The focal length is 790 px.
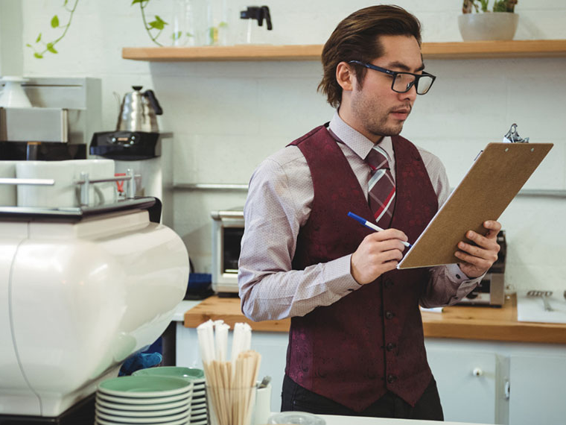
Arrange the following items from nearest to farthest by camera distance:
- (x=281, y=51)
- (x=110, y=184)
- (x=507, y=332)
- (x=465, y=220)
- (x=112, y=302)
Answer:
1. (x=112, y=302)
2. (x=110, y=184)
3. (x=465, y=220)
4. (x=507, y=332)
5. (x=281, y=51)

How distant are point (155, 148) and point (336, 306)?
143cm

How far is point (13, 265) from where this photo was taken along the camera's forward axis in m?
1.04

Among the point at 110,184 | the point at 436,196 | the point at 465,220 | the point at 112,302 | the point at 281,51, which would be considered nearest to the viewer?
the point at 112,302

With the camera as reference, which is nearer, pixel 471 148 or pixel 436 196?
pixel 436 196

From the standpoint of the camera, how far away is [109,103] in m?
3.28

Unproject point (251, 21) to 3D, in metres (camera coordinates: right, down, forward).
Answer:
(-0.12, -0.75, 3.09)

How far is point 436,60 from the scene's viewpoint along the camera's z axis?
3074 mm

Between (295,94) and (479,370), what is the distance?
132 cm

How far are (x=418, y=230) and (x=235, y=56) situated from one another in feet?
4.74

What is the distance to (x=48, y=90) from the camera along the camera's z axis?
3078 millimetres

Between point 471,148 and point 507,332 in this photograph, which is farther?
point 471,148

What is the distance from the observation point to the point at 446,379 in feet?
8.23

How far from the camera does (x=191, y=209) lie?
329 cm

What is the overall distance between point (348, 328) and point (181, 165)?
1712mm

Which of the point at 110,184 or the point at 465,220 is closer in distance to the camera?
the point at 110,184

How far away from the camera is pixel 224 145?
3.26m

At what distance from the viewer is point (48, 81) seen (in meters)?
3.06

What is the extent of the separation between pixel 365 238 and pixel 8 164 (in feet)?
2.35

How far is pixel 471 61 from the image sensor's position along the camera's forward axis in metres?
3.08

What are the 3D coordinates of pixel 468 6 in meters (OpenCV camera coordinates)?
(0.67, -0.75, 2.92)

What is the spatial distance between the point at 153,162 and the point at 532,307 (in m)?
1.48

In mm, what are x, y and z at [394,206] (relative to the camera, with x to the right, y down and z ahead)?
(249, -14, 1791)
